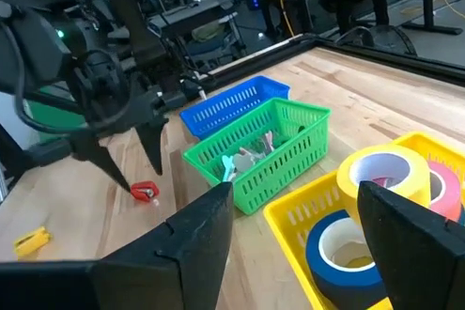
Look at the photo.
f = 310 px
**Does the tape @ x=352, y=286 lie on the left-hand or right-hand side of the gripper?
A: right
B: left**
A

**How far does the arm still need to advance before the fingertips are even with the yellow roll?
A: 0.07 meters
B: 0.11 meters**
B

**In gripper-forward terms, how far away is the tape @ x=352, y=286 from the tips?
A: 0.02 meters
B: 0.04 meters**
B

**how much do we shift the wrist sideways to center the fingers on the yellow roll
A: right: 0.08 meters
B: left: 0.08 meters**
A

